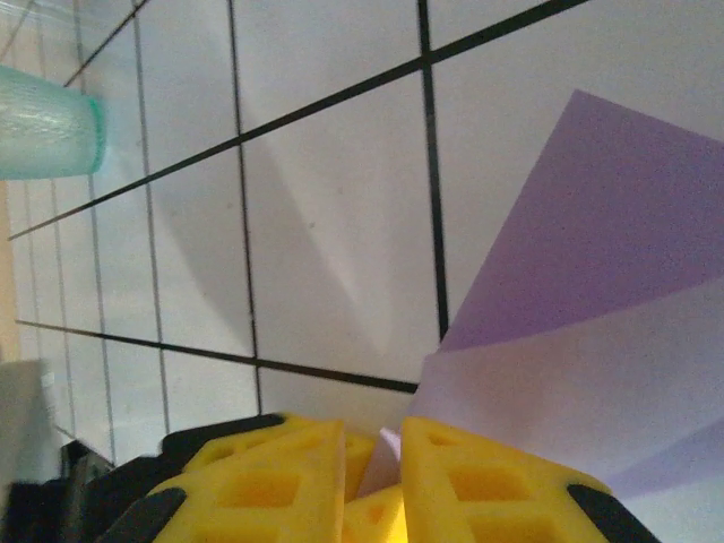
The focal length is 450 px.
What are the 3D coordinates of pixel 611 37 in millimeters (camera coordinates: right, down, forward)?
(56, -54, 99)

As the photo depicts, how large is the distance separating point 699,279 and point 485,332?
5.1 cm

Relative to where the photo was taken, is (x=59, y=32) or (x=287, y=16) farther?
(x=59, y=32)

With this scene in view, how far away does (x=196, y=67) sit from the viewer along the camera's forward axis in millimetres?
220

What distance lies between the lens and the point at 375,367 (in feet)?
0.504

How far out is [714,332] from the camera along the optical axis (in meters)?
0.091

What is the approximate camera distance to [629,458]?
0.335ft

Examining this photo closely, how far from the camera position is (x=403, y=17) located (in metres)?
0.136

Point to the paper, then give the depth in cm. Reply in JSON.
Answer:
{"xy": [588, 284], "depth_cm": 10.7}

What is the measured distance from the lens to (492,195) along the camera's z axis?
0.121m

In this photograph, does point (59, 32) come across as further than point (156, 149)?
Yes

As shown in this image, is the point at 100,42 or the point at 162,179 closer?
the point at 162,179

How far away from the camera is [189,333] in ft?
0.798

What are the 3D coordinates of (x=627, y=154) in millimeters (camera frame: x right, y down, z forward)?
(59, -27, 99)

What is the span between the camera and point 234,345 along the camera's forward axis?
0.699 ft

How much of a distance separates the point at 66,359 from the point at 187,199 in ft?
0.907

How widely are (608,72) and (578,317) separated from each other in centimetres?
5.7

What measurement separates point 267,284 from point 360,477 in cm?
8.7
